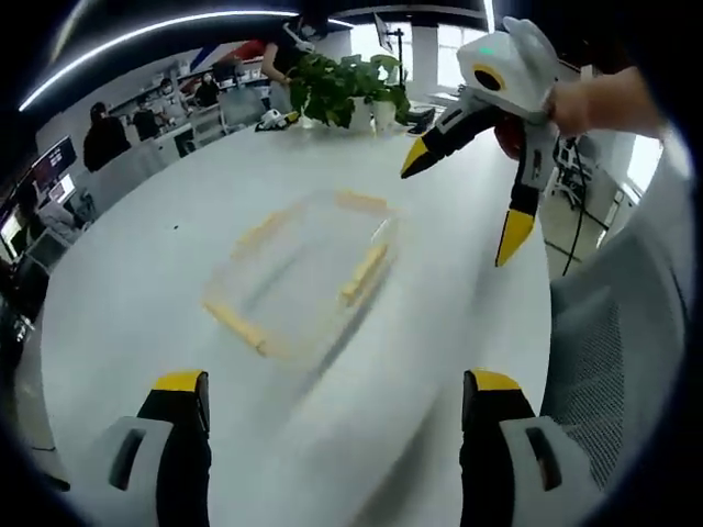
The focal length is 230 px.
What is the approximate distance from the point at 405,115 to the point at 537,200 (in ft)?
2.104

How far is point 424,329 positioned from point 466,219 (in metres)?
0.208

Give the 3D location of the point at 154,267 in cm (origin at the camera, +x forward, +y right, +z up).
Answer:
(28.2, -31.0, -0.3)

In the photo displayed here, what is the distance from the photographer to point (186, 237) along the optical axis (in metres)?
0.327

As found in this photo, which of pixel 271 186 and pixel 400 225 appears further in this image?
pixel 271 186

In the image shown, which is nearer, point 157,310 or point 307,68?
point 157,310

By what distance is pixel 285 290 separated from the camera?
24.4cm

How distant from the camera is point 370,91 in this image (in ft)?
1.722

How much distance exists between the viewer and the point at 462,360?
7.08 inches

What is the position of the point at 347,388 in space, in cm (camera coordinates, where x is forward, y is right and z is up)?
(17.2, 0.1, -10.0)

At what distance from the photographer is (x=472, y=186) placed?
1.303 feet

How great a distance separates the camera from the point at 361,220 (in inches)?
12.72

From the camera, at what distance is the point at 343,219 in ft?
1.070

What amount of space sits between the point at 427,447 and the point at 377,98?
29.35 inches

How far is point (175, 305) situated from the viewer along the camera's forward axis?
9.13 inches

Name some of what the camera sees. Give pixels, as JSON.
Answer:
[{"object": "white round worktop", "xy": [143, 284]}]

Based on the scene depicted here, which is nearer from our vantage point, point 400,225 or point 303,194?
point 400,225

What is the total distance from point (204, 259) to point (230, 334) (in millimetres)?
138
